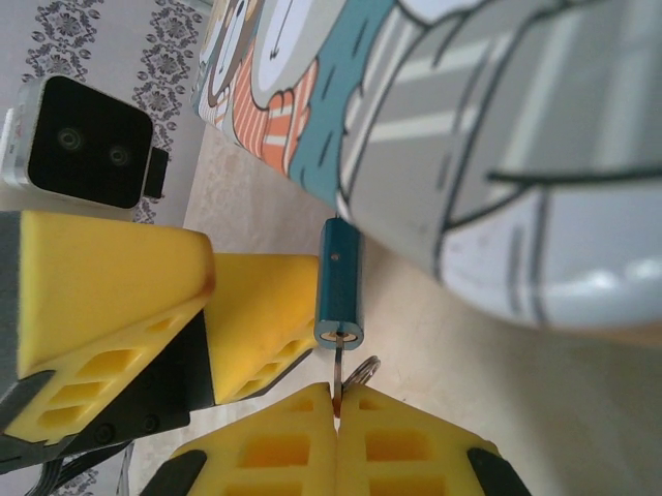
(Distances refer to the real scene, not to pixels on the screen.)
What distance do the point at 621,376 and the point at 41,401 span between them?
0.12m

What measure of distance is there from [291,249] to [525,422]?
0.16m

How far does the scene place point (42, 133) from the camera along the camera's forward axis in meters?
0.14

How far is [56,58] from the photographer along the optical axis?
22.22 inches

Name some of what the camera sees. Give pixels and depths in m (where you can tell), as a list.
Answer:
- small key ring [361,370]
- padlock [338,282]: 0.097 m
- thin key [338,370]

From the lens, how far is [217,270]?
147mm

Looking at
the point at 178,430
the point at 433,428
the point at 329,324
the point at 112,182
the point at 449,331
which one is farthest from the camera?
the point at 178,430

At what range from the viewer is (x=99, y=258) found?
0.08 meters

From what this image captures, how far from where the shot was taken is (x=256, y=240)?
286mm

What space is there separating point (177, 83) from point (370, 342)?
630 millimetres

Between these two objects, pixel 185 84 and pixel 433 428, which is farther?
pixel 185 84

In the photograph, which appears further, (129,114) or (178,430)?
(178,430)

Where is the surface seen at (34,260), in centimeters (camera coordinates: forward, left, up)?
(7.8, 5.7, -0.2)

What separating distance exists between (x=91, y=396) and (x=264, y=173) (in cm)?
22.5

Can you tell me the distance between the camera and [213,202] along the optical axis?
0.44 m

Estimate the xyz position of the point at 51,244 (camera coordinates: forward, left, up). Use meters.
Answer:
(0.079, 0.055, 0.002)

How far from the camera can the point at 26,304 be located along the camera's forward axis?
0.249ft

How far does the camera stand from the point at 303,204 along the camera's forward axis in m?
0.23
